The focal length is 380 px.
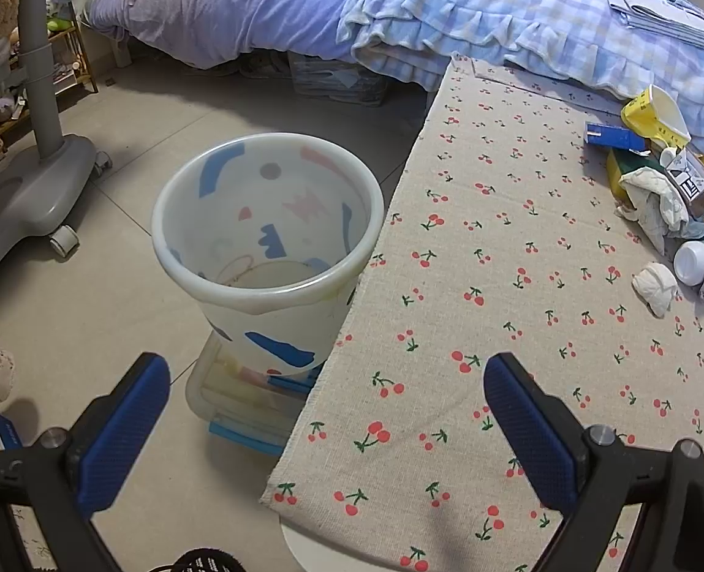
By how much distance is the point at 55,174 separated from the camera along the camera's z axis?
0.630 meters

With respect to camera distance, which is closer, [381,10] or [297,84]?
[381,10]

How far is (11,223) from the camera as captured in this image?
55.3 cm

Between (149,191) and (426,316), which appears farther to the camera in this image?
(149,191)

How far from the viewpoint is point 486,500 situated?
0.155 metres

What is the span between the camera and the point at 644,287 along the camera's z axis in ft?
0.730

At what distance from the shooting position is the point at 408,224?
26.4 centimetres

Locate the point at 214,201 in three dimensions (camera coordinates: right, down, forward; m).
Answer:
(-0.136, -0.082, 0.349)

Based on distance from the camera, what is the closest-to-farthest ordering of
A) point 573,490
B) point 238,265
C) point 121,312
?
point 573,490 → point 238,265 → point 121,312

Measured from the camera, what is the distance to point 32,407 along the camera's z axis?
1.442 feet

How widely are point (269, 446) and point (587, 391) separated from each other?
28.9cm

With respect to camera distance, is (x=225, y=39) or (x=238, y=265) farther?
(x=225, y=39)

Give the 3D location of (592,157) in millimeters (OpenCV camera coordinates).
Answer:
(266, -132, 333)

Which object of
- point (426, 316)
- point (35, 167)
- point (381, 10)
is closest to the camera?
point (426, 316)

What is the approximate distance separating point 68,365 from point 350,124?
83.9 cm

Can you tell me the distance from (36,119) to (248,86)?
674 mm

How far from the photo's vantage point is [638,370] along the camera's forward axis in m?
0.194

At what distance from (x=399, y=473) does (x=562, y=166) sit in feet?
1.034

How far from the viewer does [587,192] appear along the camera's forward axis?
0.296 meters

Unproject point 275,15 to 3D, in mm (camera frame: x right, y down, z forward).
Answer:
(-162, -595, 663)

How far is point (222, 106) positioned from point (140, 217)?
0.477m

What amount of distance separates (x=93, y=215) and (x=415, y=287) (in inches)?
31.34

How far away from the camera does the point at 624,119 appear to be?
0.338m
